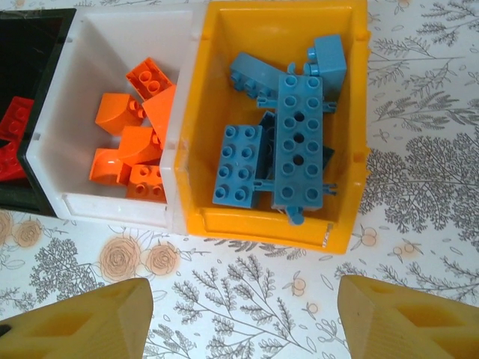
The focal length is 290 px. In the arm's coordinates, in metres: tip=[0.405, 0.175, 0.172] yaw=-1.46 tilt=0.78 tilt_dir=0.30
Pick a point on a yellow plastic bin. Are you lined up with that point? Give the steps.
Yellow plastic bin: pixel (277, 33)
Spot straight below the gripper: (278, 282)
Offset right in the image ~ 0.014 m
Offset up in the image ~ 0.190 m
Image right, in the arm's axes = (cos(yaw), sin(yaw)) = (cos(-1.46), sin(-1.46)) = (0.111, -0.994)
Image up, in the arm's axes = (-sin(yaw), cos(yaw)) = (0.994, 0.111)
Move = offset right * image right + offset up * image up = 0.014 * (0.111, -0.994) + 0.190 * (0.994, 0.111) = (0.190, 0.007) m
Target = tip + move = (0.405, 0.175) + (0.190, 0.007) = (0.595, 0.182) m
Distance to move = sqrt(0.190**2 + 0.007**2) = 0.190 m
Lined up (within 0.02 m)? 0.190 >= 0.02, so no
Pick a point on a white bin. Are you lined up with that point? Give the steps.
White bin: pixel (110, 39)
Spot straight below the gripper: (278, 282)
Offset right in the image ~ -0.140 m
Offset up in the image ~ 0.217 m
Image right, in the arm's axes = (cos(yaw), sin(yaw)) = (cos(-1.46), sin(-1.46)) = (0.111, -0.994)
Image up, in the arm's axes = (-sin(yaw), cos(yaw)) = (0.994, 0.111)
Move = offset right * image right + offset up * image up = -0.140 * (0.111, -0.994) + 0.217 * (0.994, 0.111) = (0.200, 0.163) m
Target = tip + move = (0.405, 0.175) + (0.200, 0.163) = (0.605, 0.338) m
Distance to move = sqrt(0.200**2 + 0.163**2) = 0.258 m
Lined up (within 0.02 m)? 0.258 >= 0.02, so no
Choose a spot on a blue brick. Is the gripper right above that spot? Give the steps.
Blue brick: pixel (243, 147)
Spot straight below the gripper: (278, 282)
Offset right in the image ~ -0.017 m
Offset up in the image ~ 0.099 m
Image right, in the arm's axes = (cos(yaw), sin(yaw)) = (cos(-1.46), sin(-1.46)) = (0.111, -0.994)
Image up, in the arm's axes = (-sin(yaw), cos(yaw)) = (0.994, 0.111)
Move = offset right * image right + offset up * image up = -0.017 * (0.111, -0.994) + 0.099 * (0.994, 0.111) = (0.097, 0.028) m
Target = tip + move = (0.405, 0.175) + (0.097, 0.028) = (0.502, 0.203) m
Distance to move = sqrt(0.097**2 + 0.028**2) = 0.101 m
Lined up (within 0.02 m)? 0.101 >= 0.02, so no
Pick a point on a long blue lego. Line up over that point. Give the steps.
Long blue lego: pixel (326, 59)
Spot straight below the gripper: (278, 282)
Offset right in the image ~ 0.048 m
Offset up in the image ~ 0.154 m
Image right, in the arm's axes = (cos(yaw), sin(yaw)) = (cos(-1.46), sin(-1.46)) = (0.111, -0.994)
Image up, in the arm's axes = (-sin(yaw), cos(yaw)) = (0.994, 0.111)
Move = offset right * image right + offset up * image up = 0.048 * (0.111, -0.994) + 0.154 * (0.994, 0.111) = (0.158, -0.031) m
Target = tip + move = (0.405, 0.175) + (0.158, -0.031) = (0.563, 0.144) m
Distance to move = sqrt(0.158**2 + (-0.031)**2) = 0.161 m
Lined up to begin with (within 0.02 m)? 0.161 >= 0.02, so no
